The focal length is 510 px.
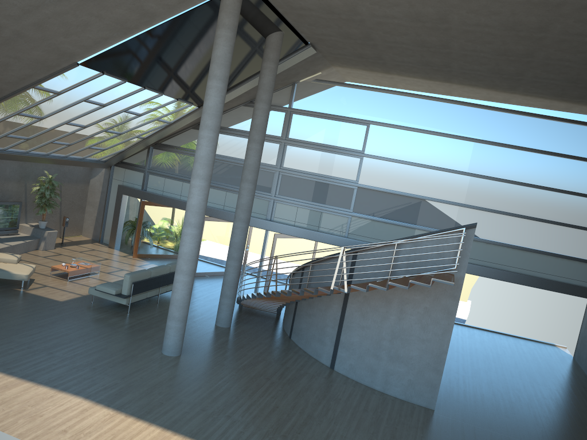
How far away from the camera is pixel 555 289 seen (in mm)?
14107

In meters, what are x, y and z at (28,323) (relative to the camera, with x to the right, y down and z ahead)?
(-5.26, 2.05, 10.09)

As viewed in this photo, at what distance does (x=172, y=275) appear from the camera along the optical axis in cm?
1330

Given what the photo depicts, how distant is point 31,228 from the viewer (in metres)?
16.1

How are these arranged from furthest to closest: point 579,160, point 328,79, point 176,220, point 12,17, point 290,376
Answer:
point 176,220
point 328,79
point 579,160
point 290,376
point 12,17

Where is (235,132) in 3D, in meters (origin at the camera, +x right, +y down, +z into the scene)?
(-1.84, -2.76, 16.05)

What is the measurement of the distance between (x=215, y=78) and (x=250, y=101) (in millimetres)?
6696

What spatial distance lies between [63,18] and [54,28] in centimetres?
36

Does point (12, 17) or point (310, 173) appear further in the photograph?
point (310, 173)

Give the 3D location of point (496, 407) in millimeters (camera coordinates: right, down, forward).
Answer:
(4130, 3815, 10362)

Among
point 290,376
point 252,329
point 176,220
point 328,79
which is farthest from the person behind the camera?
point 176,220

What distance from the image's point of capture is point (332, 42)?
12.2 m

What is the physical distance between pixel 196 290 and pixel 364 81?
8.33 metres

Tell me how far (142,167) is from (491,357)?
1262cm

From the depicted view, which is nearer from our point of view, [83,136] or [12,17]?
[12,17]

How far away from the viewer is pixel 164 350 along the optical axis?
32.3 feet

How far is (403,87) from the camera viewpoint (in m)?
16.1

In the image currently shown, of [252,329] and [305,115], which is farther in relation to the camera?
[305,115]

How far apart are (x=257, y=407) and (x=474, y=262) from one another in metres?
8.72

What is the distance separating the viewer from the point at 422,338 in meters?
9.65

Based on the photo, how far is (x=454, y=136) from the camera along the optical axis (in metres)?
14.4

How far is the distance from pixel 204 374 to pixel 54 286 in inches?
221

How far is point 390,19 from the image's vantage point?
9.71 m
